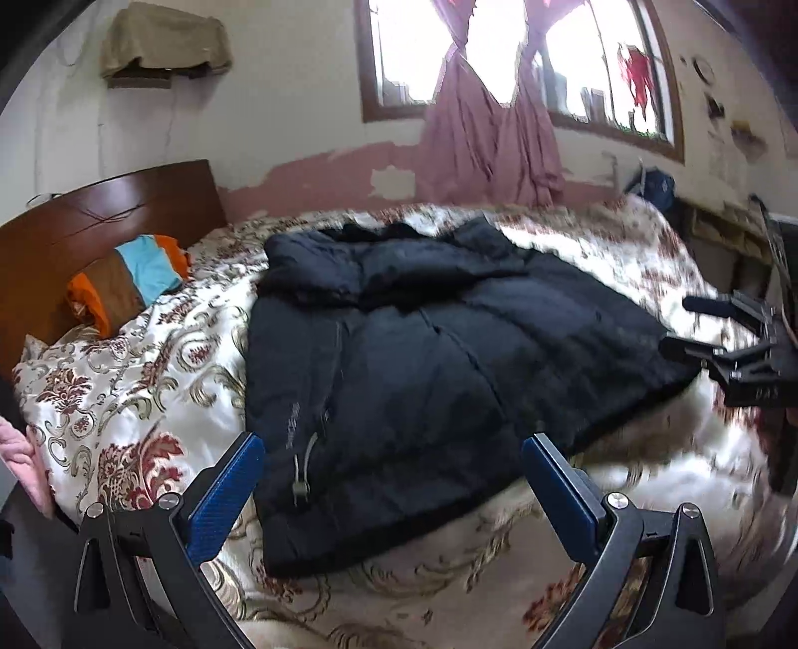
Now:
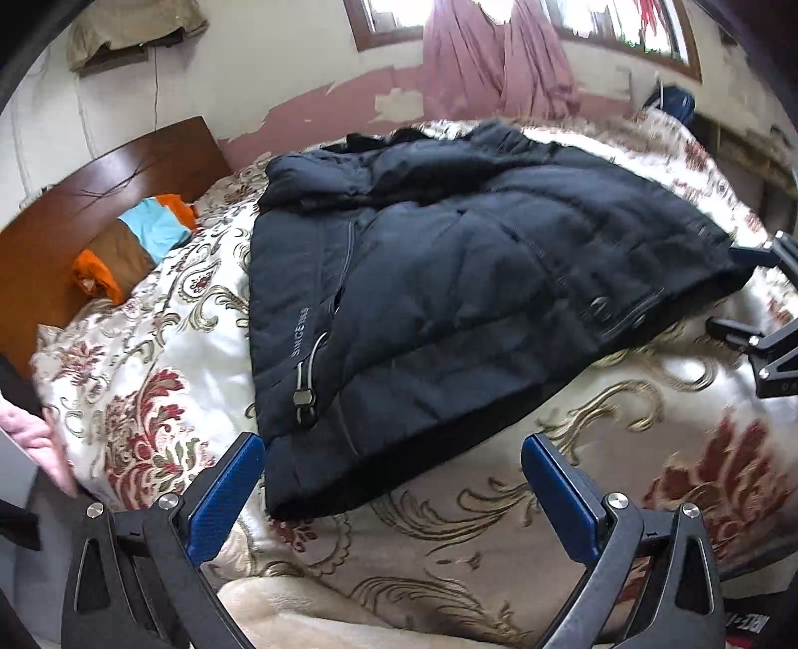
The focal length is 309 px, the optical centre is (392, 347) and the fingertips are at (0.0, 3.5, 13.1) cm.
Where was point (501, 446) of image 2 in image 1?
[448, 533]
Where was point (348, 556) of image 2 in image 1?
[327, 608]
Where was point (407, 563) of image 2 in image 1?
[373, 615]
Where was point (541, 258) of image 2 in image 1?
[496, 391]
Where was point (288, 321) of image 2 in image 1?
[281, 413]
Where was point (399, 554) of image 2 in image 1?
[368, 608]
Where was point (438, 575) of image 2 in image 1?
[398, 626]
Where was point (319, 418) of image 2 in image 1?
[312, 505]
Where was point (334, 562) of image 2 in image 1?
[315, 612]
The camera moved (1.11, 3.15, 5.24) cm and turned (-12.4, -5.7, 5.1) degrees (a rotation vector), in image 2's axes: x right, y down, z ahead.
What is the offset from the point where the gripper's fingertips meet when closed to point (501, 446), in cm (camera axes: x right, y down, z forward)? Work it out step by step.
Same point in image 1: (448, 533)
Lens distortion: too large to triangulate
Depth by eye ≈ 15.2 cm
Right of the camera ≈ 5.8 cm
Down from the camera ≈ 5.3 cm
Offset = (right, down, depth) − fingertips = (5.8, 5.3, 15.2) − (0.0, 3.5, 13.1) = (5.8, 1.8, 2.1) cm
Is that point where the fingertips would close? no
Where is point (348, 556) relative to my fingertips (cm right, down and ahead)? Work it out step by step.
Same point in image 1: (327, 608)
Lens distortion: too large to triangulate
Depth by eye ≈ 14.5 cm
Right of the camera ≈ -2.5 cm
Down from the camera ≈ 11.9 cm
Offset = (right, down, depth) − fingertips = (-2.5, 11.9, 14.5) − (0.0, 3.5, 13.1) = (-2.5, 8.4, 1.4) cm
Is that point where the fingertips would close? no
